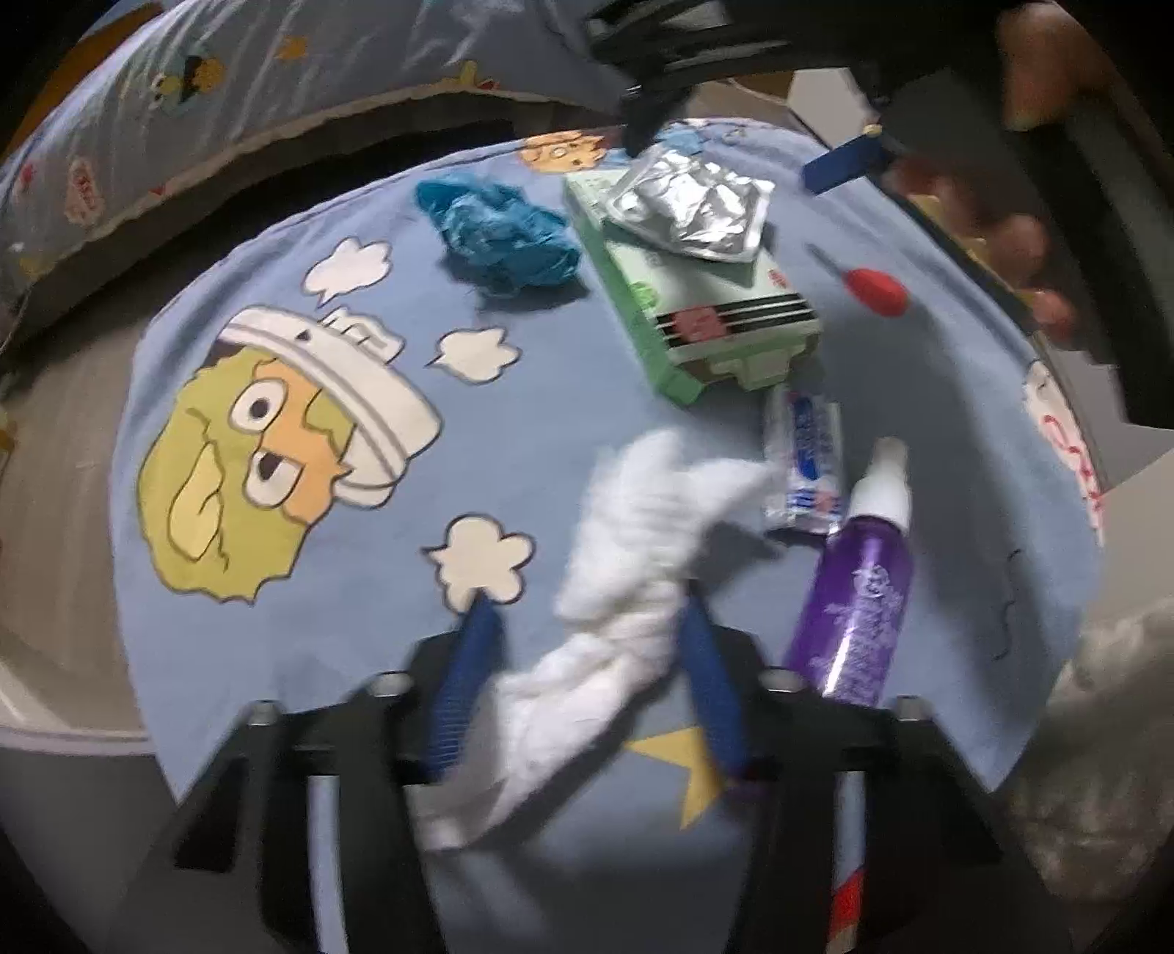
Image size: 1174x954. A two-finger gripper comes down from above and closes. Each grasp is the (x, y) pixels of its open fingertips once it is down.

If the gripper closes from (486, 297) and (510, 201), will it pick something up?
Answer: Yes

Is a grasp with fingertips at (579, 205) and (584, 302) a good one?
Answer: No

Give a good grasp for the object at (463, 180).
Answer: [[396, 241], [560, 203]]

